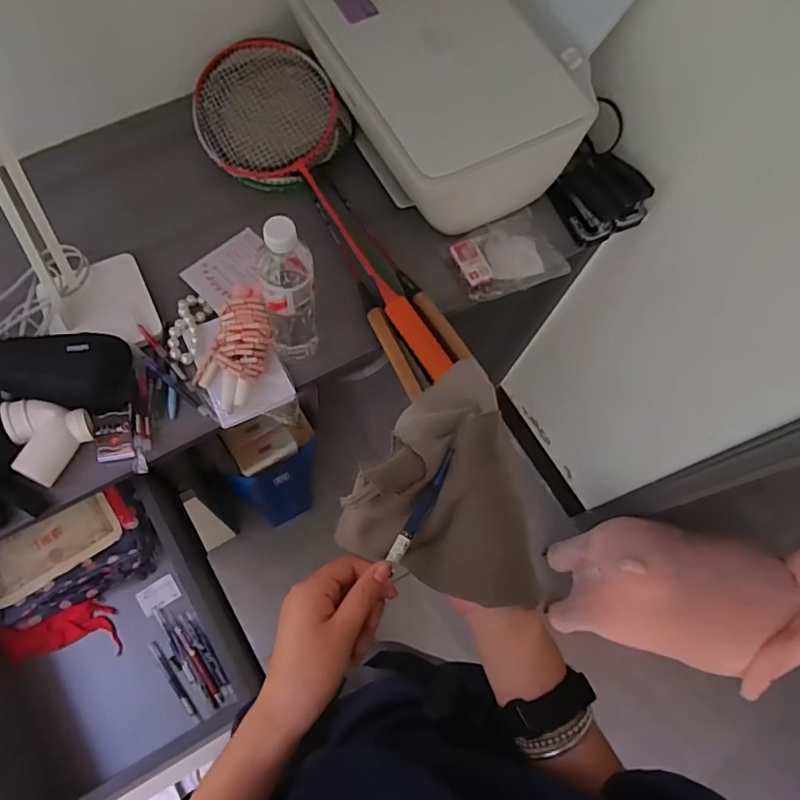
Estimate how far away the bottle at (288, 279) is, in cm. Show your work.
Endpoints: (281, 215), (292, 359)
Actual size ≈ 16.7 cm
Size in the image = √((292 − 281)² + (359 − 215)²) = 144 px
Focal length ≈ 540 px
Depth = focal length × actual size ÷ size in the image = 540 × 16.7 ÷ 144 = 62.6 cm
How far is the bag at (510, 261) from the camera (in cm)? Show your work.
Endpoints: (466, 290), (560, 251)
Actual size ≈ 14.9 cm
Size in the image = √((560 − 466)² + (290 − 251)²) = 102 px
Depth = focal length × actual size ÷ size in the image = 540 × 14.9 ÷ 102 = 78.9 cm
